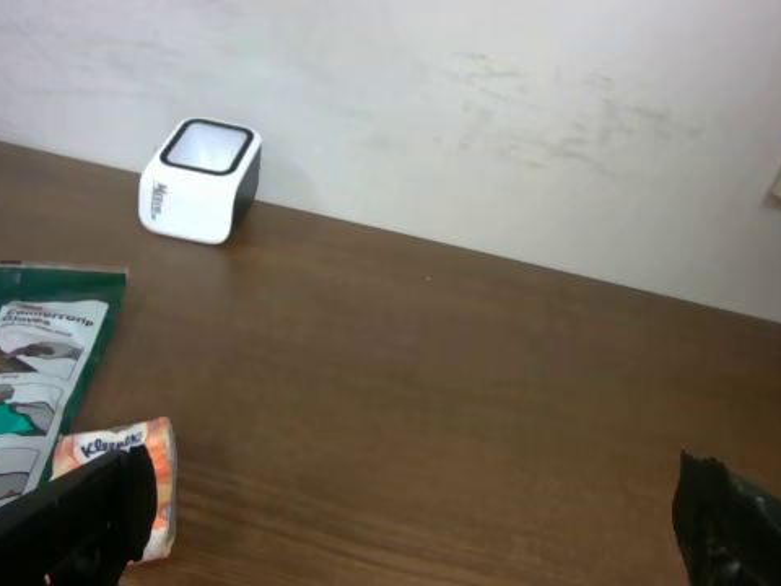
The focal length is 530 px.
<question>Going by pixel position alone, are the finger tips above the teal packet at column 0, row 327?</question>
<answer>No.</answer>
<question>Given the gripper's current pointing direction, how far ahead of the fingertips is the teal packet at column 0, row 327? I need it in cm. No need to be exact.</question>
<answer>About 22 centimetres.</answer>
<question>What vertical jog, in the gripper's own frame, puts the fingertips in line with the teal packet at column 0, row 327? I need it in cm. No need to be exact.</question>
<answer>9 centimetres down.</answer>
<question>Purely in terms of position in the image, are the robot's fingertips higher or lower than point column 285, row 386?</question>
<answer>Lower.</answer>
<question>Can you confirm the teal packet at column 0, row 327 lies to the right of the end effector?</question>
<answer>No</answer>
